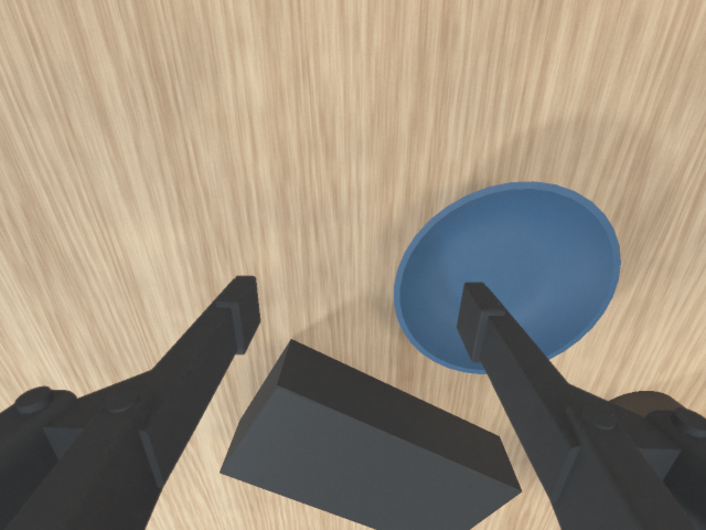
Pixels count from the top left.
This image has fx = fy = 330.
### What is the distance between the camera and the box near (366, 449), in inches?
~7.2 in

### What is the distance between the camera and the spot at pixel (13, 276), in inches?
~7.2 in

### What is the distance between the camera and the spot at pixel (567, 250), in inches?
~6.3 in

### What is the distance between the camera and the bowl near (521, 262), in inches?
~6.6 in

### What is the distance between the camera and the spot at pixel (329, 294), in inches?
~7.2 in

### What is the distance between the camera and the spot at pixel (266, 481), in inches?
~7.8 in

